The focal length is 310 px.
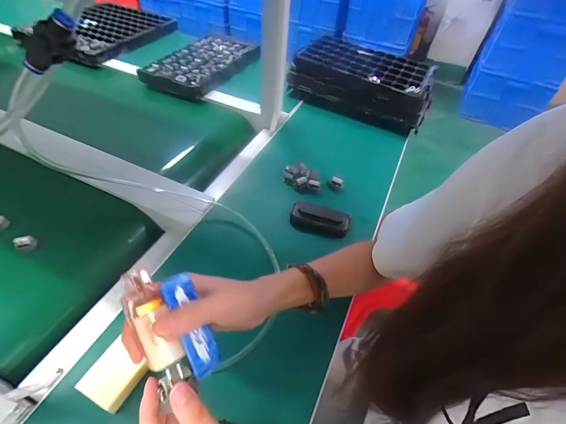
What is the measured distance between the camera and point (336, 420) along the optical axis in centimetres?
46.4

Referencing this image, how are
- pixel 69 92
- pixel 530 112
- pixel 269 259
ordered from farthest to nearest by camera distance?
pixel 530 112, pixel 69 92, pixel 269 259

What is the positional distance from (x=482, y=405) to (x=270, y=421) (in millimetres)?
249

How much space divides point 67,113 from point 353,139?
74.8cm

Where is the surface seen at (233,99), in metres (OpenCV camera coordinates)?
(-0.138, -0.315, 0.861)

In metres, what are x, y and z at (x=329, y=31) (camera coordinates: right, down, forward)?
(0.359, -1.396, 2.377)

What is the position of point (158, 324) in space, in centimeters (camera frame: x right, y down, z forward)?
(-8.7, 7.9, 21.5)

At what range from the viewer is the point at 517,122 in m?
2.143

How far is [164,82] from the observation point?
2.788 feet

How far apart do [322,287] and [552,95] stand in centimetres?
260.0

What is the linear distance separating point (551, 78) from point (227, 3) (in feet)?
7.740

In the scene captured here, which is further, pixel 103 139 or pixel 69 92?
pixel 103 139

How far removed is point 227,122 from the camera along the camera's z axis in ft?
2.679

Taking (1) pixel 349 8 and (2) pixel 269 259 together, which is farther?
(1) pixel 349 8

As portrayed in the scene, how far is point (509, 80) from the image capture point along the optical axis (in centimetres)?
208.5

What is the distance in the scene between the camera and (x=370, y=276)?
0.420 metres

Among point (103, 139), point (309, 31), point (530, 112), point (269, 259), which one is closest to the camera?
point (269, 259)

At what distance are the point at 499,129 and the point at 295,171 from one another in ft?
7.164

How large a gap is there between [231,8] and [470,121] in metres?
2.005

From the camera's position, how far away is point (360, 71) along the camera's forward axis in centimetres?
80.7

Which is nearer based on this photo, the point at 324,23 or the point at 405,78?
the point at 405,78

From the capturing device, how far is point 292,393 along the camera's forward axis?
1.290 feet

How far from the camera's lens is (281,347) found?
0.410 meters
